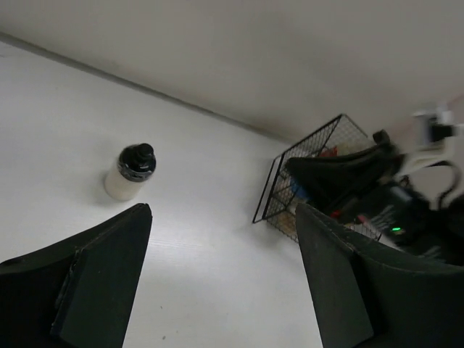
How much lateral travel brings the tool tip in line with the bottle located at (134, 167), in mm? Left: 146 mm
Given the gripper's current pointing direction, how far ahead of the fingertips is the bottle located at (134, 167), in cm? 20.5 cm
